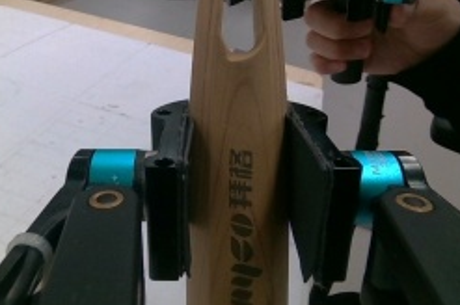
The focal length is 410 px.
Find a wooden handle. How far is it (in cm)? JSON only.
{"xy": [235, 125], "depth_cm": 8.0}
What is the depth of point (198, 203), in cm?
8.2
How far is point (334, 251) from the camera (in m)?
0.070
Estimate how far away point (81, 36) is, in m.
0.565
